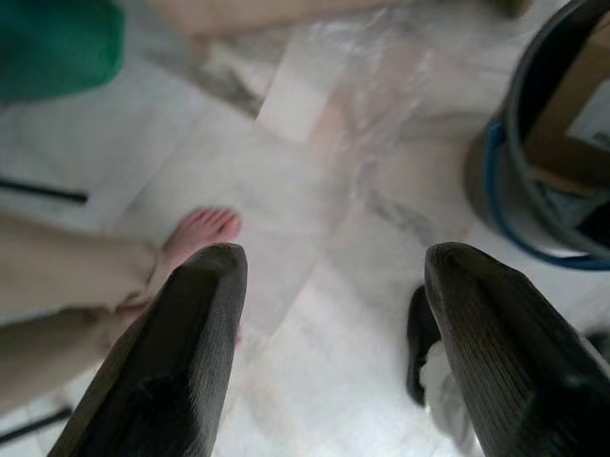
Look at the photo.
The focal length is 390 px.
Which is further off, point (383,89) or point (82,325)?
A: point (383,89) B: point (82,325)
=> A
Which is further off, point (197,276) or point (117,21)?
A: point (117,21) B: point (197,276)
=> A
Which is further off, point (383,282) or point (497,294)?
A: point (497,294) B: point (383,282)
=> B
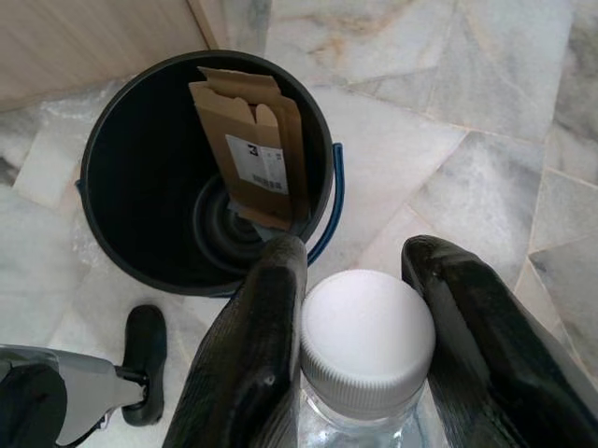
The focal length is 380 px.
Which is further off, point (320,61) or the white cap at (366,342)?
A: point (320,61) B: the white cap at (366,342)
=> A
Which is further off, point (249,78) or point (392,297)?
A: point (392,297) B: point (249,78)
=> B
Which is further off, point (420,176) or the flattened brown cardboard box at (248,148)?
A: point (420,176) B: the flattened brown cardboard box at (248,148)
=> A
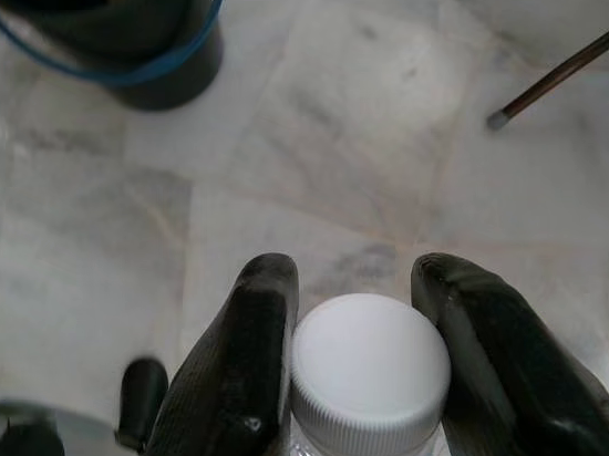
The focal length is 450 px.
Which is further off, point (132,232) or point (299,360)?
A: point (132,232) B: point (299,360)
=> A
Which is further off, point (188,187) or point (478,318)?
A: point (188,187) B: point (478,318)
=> A
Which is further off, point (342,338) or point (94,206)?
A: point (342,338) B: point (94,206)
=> B
